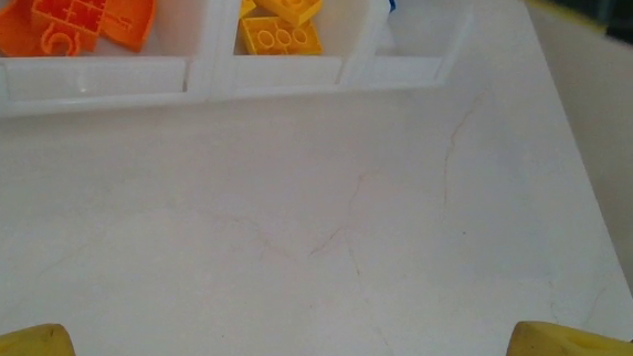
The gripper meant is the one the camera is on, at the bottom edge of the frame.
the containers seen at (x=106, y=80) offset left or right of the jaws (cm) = 9.4 to the left
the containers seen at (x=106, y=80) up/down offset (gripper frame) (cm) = 2.3 up
